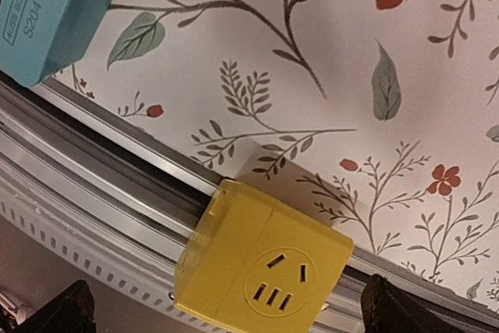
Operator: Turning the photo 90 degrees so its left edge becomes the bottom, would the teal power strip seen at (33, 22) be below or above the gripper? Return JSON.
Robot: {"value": "below"}
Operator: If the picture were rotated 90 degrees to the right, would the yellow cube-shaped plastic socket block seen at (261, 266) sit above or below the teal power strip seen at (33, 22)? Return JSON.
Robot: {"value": "below"}
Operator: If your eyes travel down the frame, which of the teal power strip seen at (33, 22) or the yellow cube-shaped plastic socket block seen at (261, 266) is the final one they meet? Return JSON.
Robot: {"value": "the yellow cube-shaped plastic socket block"}
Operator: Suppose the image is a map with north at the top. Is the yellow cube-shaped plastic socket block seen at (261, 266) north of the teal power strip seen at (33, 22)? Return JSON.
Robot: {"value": "no"}
